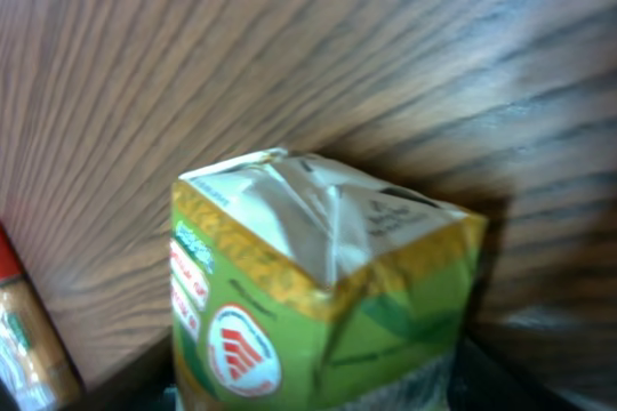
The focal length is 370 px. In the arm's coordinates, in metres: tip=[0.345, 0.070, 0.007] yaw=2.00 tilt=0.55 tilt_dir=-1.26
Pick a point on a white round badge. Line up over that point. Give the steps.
White round badge: pixel (245, 363)
Going straight down, the gripper lands at: (359, 296)
Error right in the picture ≈ 0.004 m
Error up in the picture ≈ 0.019 m (measured parallel to the ground, though from here the point appears below the landing spot)
Picture right, in the arm's axes = (cos(yaw), sin(yaw)) = (cos(2.00), sin(2.00)) = (-0.416, 0.909)
Picture up, in the arm's axes = (-sin(yaw), cos(yaw)) = (-0.909, -0.416)
Move = error right × picture right + error up × picture up = 0.004 × (-0.416, 0.909) + 0.019 × (-0.909, -0.416) = (-0.019, -0.004) m
Target = tip + move = (0.345, 0.070) + (-0.019, -0.004) = (0.326, 0.066) m
Distance to move = √((-0.019)² + (-0.004)²) = 0.019 m
Lined up to begin with (within 0.02 m)? 0.019 < 0.02, so yes
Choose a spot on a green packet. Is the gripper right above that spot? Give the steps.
Green packet: pixel (322, 260)
Going straight down, the gripper lands at: (359, 296)
Error right in the picture ≈ 0.014 m (measured parallel to the ground, though from here the point appears left of the landing spot)
Error up in the picture ≈ 0.037 m
Picture right, in the arm's axes = (cos(yaw), sin(yaw)) = (cos(2.00), sin(2.00)) = (-0.416, 0.909)
Picture up, in the arm's axes = (-sin(yaw), cos(yaw)) = (-0.909, -0.416)
Move = error right × picture right + error up × picture up = 0.014 × (-0.416, 0.909) + 0.037 × (-0.909, -0.416) = (-0.039, -0.003) m
Target = tip + move = (0.345, 0.070) + (-0.039, -0.003) = (0.306, 0.067) m
Distance to move = √((-0.039)² + (-0.003)²) = 0.039 m
Lined up (within 0.02 m)? 0.039 ≥ 0.02, so no
